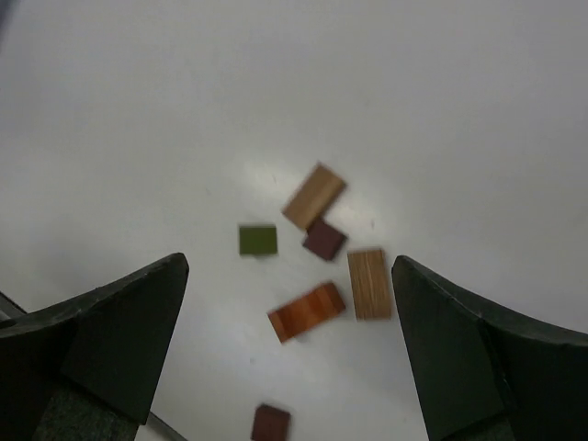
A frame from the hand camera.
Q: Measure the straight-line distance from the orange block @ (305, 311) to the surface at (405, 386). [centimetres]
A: 10.5
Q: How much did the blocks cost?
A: Can't tell from the photo.
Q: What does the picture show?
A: Several small coloured blocks lie scattered on a plain, pale surface, with two dark gripper fingers at the lower edges of the view.
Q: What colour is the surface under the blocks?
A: Grey
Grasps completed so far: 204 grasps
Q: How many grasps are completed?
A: 204 grasps
